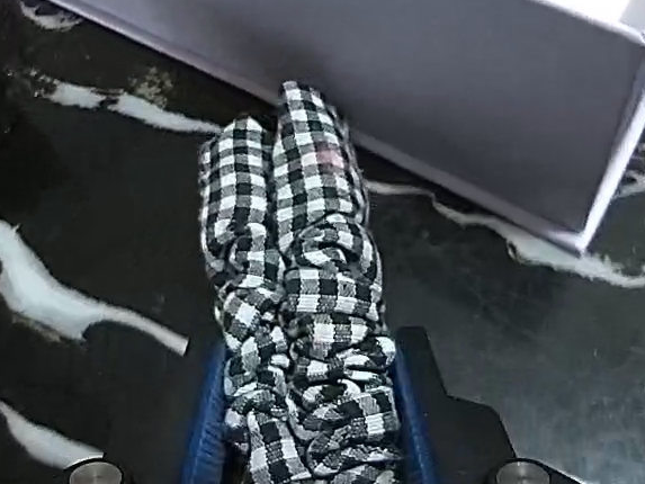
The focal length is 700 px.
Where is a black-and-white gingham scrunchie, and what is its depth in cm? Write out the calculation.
Location: (302, 296)
Edge pixels: (223, 337), (386, 314)
Span in pixels = sqrt((386 - 223)**2 + (337 - 314)**2) = 165 px
Physical span ~ 2.7 cm
Distance = focal length * physical span / span in pixels = 700 * 2.7 / 165 = 11.5 cm
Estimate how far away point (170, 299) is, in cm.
14.7
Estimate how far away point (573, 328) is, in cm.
13.2
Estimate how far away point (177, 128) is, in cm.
17.7
